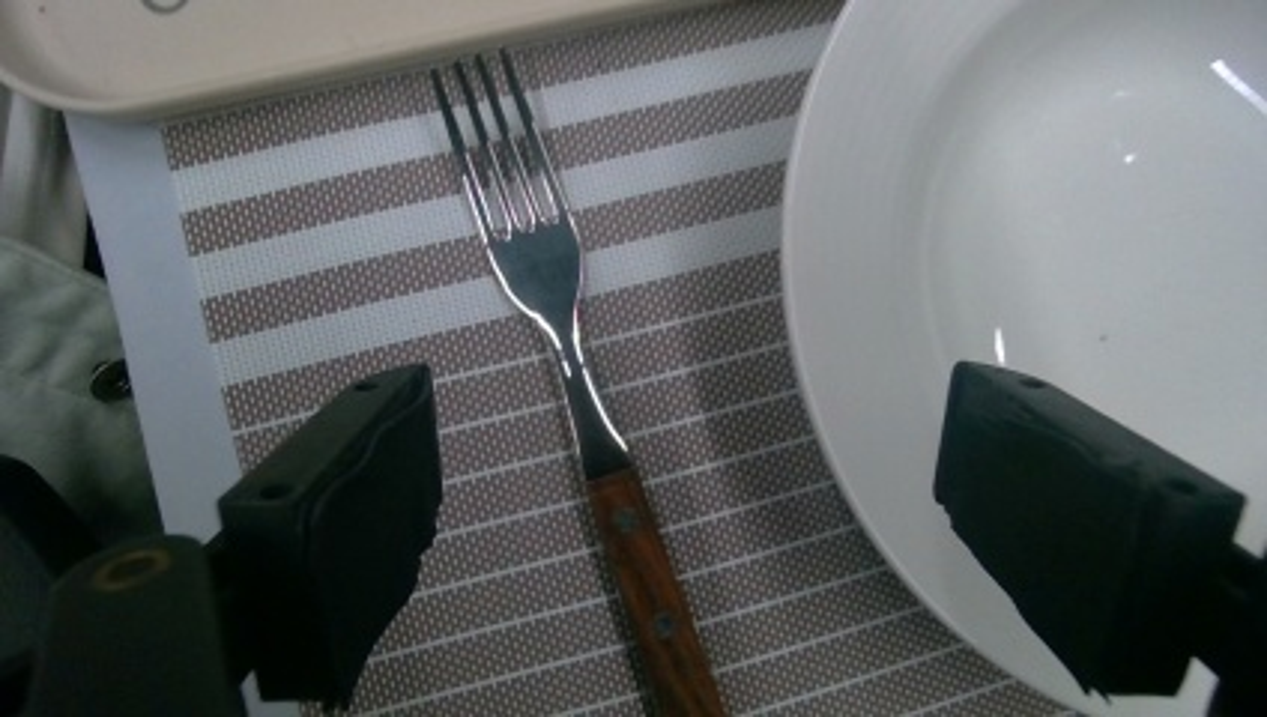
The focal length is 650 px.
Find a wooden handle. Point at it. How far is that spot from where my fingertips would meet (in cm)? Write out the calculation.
Where the fingertips would meet: at (683, 396), depth ~ 11.2 cm
Wooden handle: at (682, 688), depth ~ 16.0 cm
Ahead = object depth - fingertip depth = 16.0 - 11.2 = 4.8 cm
Right of the fingertips ~ 0.4 cm
Down from the fingertips ~ 7.5 cm
Straight-line distance = sqrt(ahead**2 + right**2 + down**2) = sqrt(4.8**2 + 0.4**2 + 7.5**2) = 8.9 cm
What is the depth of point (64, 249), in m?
0.22
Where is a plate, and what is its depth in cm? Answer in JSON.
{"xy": [1026, 201], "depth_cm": 16.9}
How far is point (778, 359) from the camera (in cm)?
17.2
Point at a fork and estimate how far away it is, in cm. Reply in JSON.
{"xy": [512, 189], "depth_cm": 16.7}
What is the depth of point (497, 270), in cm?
16.7
